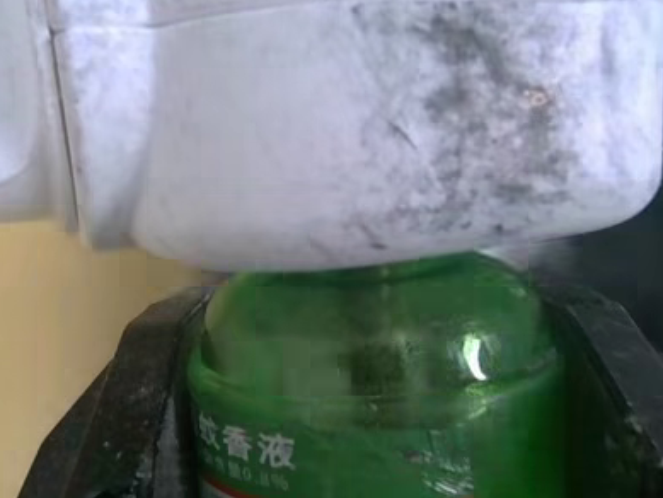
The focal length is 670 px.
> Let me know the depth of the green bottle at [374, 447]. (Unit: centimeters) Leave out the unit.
6.1
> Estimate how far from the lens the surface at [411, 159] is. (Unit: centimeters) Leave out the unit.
5.4
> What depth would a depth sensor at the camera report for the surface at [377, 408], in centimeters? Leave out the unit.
6.1
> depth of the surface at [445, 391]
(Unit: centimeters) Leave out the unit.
6.3
